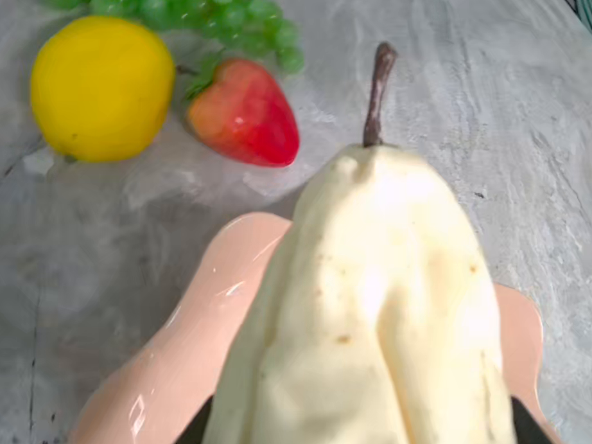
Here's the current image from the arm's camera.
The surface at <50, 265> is 0.0 cm above the work surface.
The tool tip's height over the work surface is 17.8 cm.
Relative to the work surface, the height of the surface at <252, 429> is 20.1 cm.
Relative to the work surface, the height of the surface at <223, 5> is 3.6 cm.
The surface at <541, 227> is 0.0 cm above the work surface.
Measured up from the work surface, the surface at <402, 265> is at 21.1 cm.
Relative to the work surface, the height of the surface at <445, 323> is 21.3 cm.
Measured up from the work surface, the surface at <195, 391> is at 2.8 cm.
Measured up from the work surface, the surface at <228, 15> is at 3.6 cm.
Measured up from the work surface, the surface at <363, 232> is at 21.1 cm.
